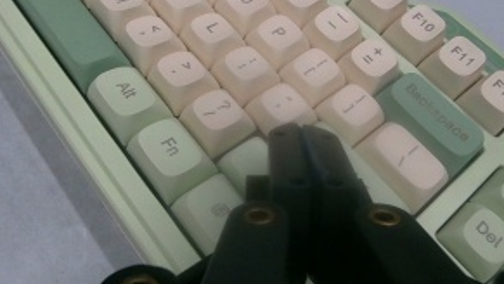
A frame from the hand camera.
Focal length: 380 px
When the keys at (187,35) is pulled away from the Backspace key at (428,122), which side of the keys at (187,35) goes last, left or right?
Right.
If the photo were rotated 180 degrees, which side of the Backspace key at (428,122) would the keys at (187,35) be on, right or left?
Right.
